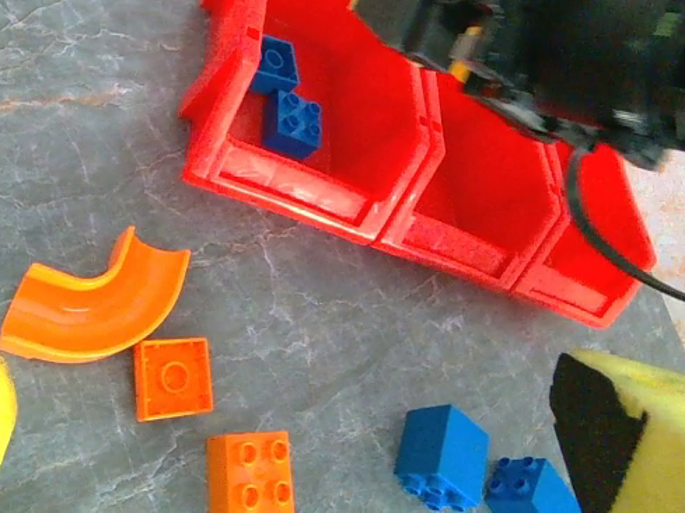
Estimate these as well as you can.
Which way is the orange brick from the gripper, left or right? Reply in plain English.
The orange brick? left.
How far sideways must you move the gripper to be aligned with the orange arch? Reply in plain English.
Roughly 7.8 cm left for the orange arch.
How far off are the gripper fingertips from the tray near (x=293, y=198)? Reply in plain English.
Around 20.1 cm, I'd say.
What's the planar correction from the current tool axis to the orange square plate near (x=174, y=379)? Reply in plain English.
You'd move 4.6 cm left and 11.2 cm down.
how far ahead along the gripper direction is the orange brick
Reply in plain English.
8.5 cm along the approach axis.
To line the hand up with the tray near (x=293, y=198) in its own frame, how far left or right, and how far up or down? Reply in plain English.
It's 0.7 cm right and 6.5 cm down in the gripper's frame.
